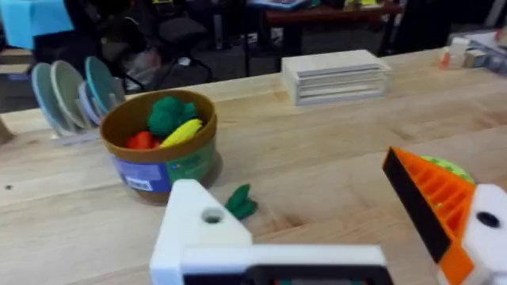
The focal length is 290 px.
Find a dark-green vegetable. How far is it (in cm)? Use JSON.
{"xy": [240, 201], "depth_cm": 34.1}
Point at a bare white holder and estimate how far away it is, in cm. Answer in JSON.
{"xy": [334, 77], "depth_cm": 54.9}
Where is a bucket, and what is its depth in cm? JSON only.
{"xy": [158, 150], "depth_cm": 30.7}
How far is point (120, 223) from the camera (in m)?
0.35
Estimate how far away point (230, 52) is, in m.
3.15
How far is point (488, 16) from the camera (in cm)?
229.0
